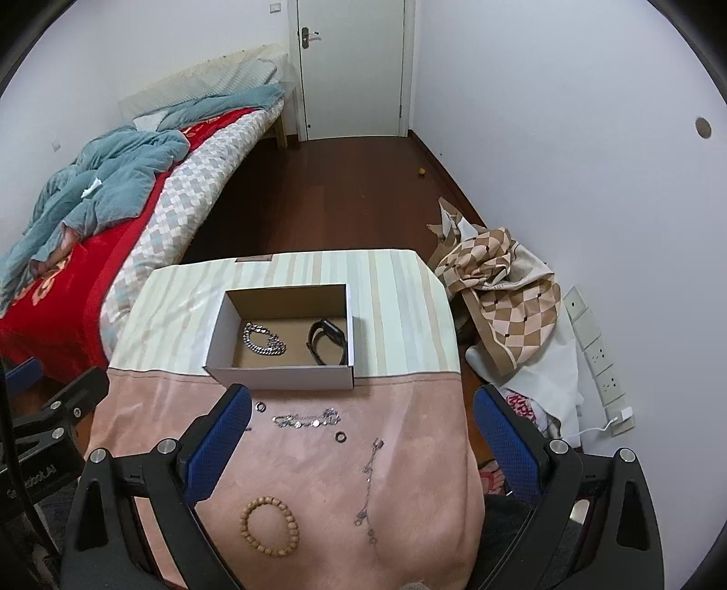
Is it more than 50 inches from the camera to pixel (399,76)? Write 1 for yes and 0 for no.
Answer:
1
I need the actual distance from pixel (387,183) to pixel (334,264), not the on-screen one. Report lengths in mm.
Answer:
Estimated: 1230 millimeters.
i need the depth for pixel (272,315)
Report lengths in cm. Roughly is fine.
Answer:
Roughly 40 centimeters from the viewpoint.
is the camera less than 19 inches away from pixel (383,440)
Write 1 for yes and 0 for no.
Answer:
1
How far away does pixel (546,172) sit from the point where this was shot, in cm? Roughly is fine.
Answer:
Looks like 66 centimeters.
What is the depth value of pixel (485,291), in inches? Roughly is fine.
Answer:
Looks like 30 inches.
